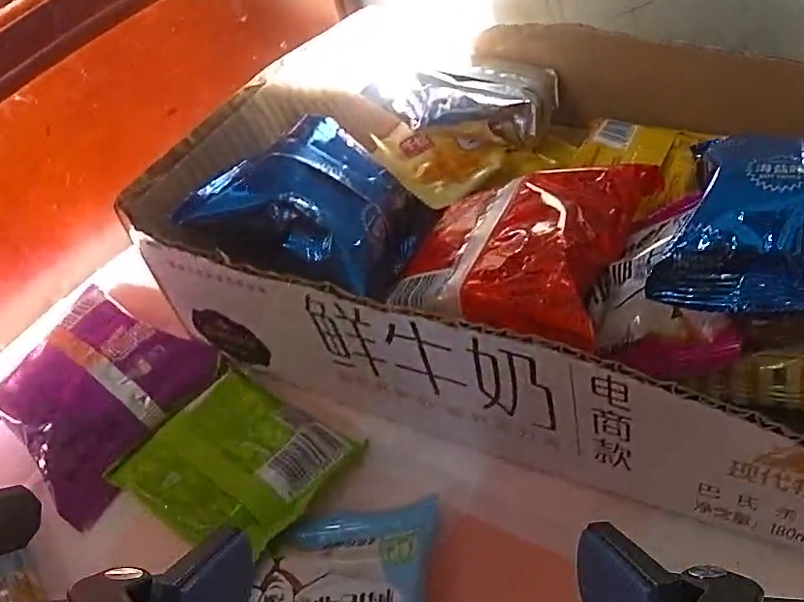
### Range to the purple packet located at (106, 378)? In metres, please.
Its depth is about 0.275 m.

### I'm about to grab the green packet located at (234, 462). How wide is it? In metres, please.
Roughly 0.063 m.

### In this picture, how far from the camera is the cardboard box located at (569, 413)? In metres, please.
Estimated at 0.199 m.

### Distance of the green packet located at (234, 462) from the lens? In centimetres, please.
Looks like 25.2 cm.

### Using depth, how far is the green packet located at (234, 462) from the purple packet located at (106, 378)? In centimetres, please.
~7.1 cm

